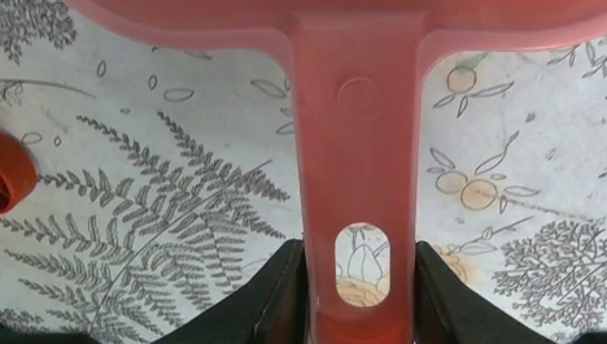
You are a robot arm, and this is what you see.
- I'm trying to figure out if the spot at pixel [100, 20] or the spot at pixel [241, 153] is closer to the camera. Which?
- The spot at pixel [100, 20].
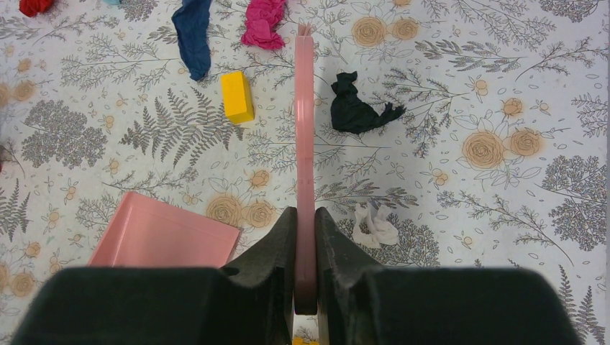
- I'm trying to figure out if the spot at pixel [324, 229] or the spot at pixel [161, 46] is closer to the camera. Which?
- The spot at pixel [324, 229].
